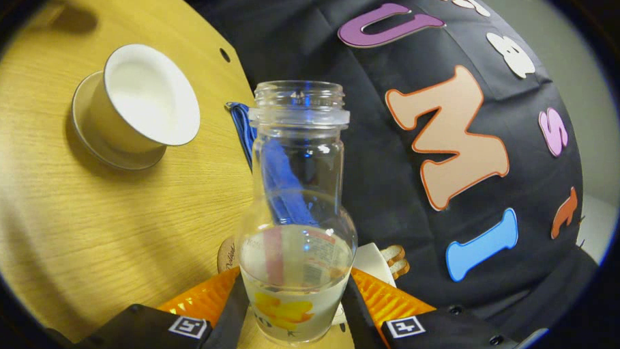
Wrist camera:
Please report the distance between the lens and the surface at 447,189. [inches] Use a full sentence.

The surface at 447,189 lies at roughly 18.3 in from the camera.

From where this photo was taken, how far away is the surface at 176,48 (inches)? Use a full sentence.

The surface at 176,48 has a depth from the camera of 10.5 in.

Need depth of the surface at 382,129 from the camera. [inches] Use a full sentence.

The surface at 382,129 sits 19.6 in from the camera.

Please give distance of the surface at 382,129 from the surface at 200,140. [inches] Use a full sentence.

Between the surface at 382,129 and the surface at 200,140, the distance is 16.0 in.

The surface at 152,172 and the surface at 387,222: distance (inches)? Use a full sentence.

The surface at 387,222 lies at a distance from the surface at 152,172 of about 19.2 in.

